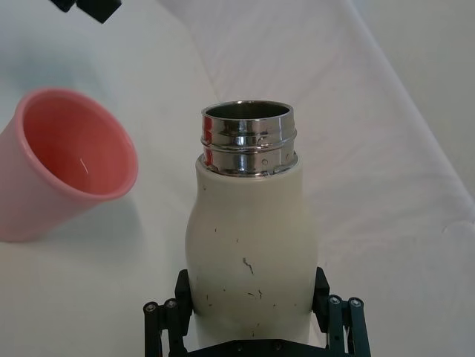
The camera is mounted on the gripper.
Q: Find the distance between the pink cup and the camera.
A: 186 mm
